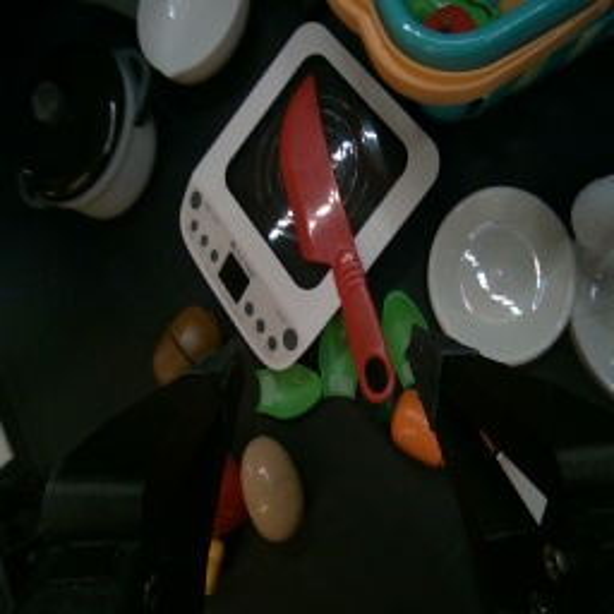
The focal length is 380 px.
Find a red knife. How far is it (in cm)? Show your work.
Position in the image: (363, 324)
Endpoints: (303, 251), (351, 238)
Size in pixels = sqrt((351 - 303)**2 + (251 - 238)**2) = 50 px
True size ~ 3.7 cm
Distance from the camera = focal length * true size / size in pixels = 380 * 3.7 / 50 = 28.1 cm
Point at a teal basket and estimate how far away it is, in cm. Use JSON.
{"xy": [468, 49], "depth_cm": 18.0}
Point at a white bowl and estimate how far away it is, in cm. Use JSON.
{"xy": [500, 265], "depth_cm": 27.3}
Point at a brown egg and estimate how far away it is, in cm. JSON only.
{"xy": [272, 492], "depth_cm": 26.6}
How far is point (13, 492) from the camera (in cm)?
34.4
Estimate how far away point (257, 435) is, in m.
0.309
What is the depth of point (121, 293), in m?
0.360
